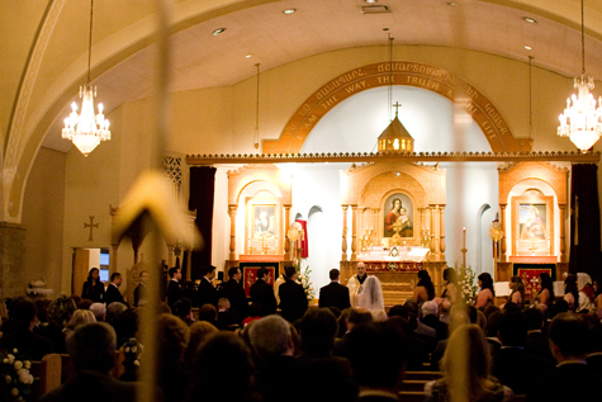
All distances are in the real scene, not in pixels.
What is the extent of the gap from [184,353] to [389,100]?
1523 cm

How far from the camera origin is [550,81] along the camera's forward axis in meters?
16.8

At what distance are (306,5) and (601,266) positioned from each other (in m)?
7.59

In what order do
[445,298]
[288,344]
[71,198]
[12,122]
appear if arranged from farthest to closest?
[71,198]
[12,122]
[445,298]
[288,344]

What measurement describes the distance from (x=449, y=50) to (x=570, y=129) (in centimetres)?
681

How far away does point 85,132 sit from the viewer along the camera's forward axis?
11.8m

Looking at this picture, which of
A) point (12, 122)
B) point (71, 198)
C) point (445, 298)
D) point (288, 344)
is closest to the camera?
point (288, 344)

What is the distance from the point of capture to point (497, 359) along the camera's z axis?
14.0 ft

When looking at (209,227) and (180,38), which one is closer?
(180,38)

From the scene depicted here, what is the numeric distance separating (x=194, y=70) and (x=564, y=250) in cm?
850

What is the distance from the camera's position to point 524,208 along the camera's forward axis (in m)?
16.9

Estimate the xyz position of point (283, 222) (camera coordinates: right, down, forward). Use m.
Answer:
(-0.39, 0.48, 18.28)

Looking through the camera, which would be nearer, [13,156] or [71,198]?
[13,156]

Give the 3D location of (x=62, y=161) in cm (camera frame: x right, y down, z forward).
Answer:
(-475, -79, 1629)

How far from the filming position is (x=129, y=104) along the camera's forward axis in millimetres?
16394

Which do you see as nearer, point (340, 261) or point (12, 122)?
point (12, 122)

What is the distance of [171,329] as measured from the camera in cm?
382

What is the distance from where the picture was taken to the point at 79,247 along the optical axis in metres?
16.3

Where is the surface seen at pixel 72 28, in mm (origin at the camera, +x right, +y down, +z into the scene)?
(-3712, -2815, 13221)

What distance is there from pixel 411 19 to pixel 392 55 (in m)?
2.11

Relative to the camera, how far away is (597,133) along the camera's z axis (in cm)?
1126

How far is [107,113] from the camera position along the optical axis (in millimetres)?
16169

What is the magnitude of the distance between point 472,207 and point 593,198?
3.01 metres
